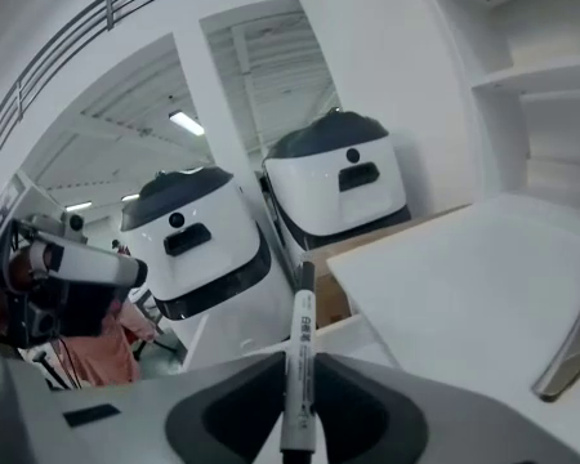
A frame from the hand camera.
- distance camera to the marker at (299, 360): 0.10 m.
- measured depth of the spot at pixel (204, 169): 0.71 m.
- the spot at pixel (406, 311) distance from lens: 0.16 m.
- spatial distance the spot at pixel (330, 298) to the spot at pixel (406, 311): 0.31 m.
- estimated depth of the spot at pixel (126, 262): 0.13 m.
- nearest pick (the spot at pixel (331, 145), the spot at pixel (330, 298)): The spot at pixel (330, 298).
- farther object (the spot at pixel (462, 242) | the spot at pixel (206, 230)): The spot at pixel (206, 230).
